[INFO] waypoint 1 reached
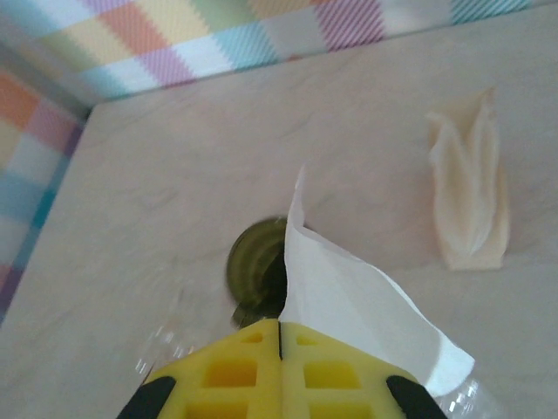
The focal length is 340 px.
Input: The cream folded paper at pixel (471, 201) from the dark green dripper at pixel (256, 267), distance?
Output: ~22.1cm
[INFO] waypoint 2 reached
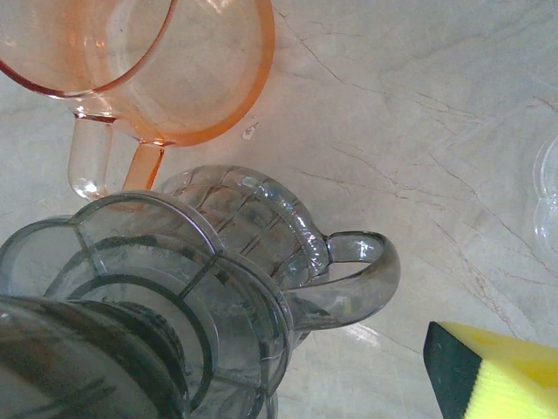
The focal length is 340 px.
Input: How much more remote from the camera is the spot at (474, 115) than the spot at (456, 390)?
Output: ~8.8cm
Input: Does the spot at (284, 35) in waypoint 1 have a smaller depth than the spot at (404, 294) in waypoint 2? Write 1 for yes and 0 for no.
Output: 0
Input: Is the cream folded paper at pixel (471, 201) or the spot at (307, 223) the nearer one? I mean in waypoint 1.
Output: the cream folded paper at pixel (471, 201)
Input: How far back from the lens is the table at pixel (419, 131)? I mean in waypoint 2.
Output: ~17.2cm
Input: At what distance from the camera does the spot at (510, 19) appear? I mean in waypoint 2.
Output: ~15.8cm
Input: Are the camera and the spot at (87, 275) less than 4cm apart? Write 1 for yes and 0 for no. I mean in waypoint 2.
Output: 0
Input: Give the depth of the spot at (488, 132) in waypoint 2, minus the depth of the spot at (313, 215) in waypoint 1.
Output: -27.1cm
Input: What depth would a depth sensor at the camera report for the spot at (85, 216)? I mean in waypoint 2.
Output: ~9.7cm
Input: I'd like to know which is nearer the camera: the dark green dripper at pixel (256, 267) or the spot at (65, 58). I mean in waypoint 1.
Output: the dark green dripper at pixel (256, 267)
